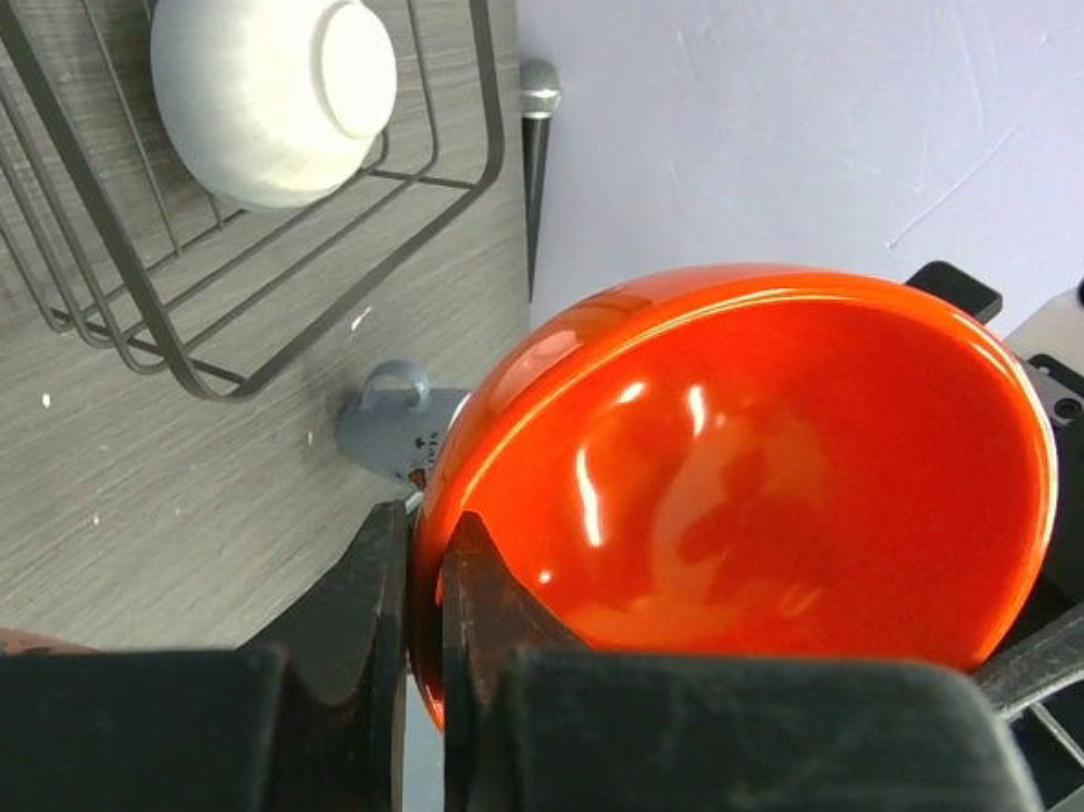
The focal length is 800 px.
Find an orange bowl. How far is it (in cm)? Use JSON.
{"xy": [750, 454], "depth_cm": 17.0}
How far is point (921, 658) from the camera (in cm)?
14.5
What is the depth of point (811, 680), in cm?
3.3
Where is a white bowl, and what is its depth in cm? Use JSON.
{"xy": [274, 54], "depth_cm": 31.5}
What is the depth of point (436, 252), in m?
0.608
